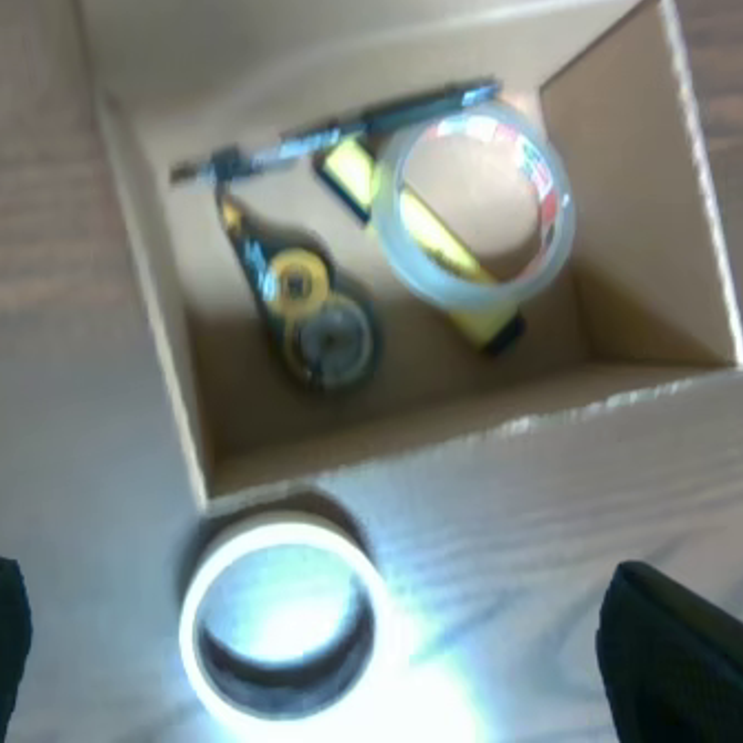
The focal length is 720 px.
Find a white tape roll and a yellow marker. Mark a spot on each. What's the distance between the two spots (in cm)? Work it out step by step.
White tape roll: at (266, 702), depth ≈ 31.7 cm
Yellow marker: at (492, 326), depth ≈ 31.8 cm
Offset across the image ≈ 19.4 cm
Depth offset = 31.8 - 31.7 = 0.1 cm
Distance = √(offset across the image² + depth offset²) = √(19.4² + 0.1²) = 19.4 cm
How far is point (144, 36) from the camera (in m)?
0.222
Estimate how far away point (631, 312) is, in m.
0.299
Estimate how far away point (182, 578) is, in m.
0.322
